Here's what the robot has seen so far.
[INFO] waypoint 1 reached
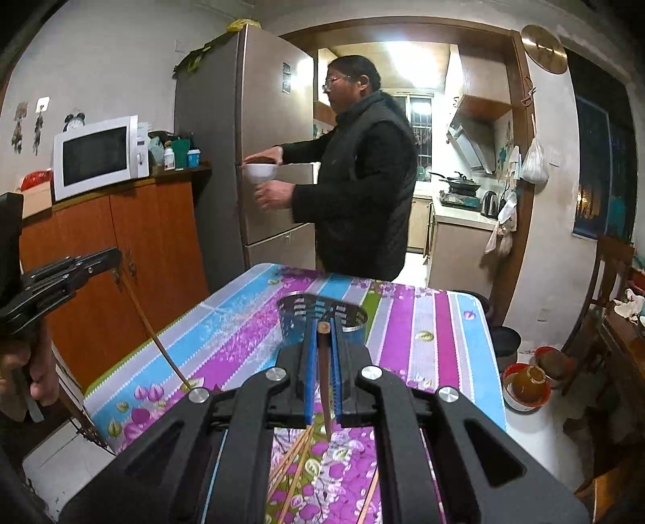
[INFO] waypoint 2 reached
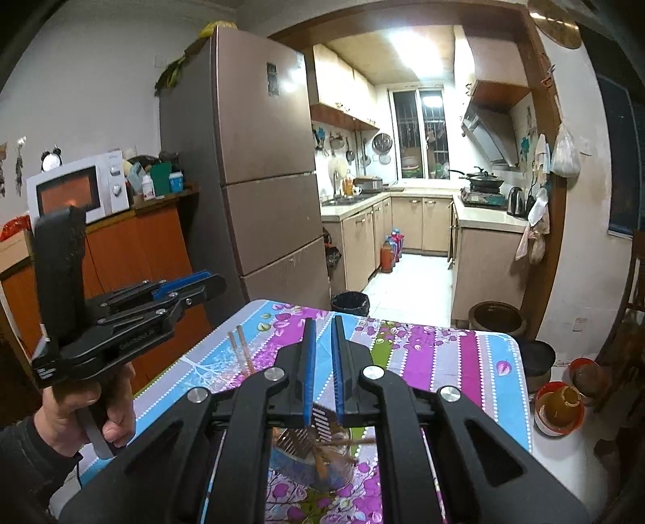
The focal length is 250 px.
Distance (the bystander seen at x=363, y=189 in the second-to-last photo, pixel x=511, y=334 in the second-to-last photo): 1.40 m.
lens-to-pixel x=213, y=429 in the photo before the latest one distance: 0.06 m.
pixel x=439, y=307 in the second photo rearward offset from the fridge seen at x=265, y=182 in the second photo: 0.95 m.
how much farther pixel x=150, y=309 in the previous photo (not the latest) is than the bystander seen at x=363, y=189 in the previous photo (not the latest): 0.26 m.
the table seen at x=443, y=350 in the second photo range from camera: 0.47 m.
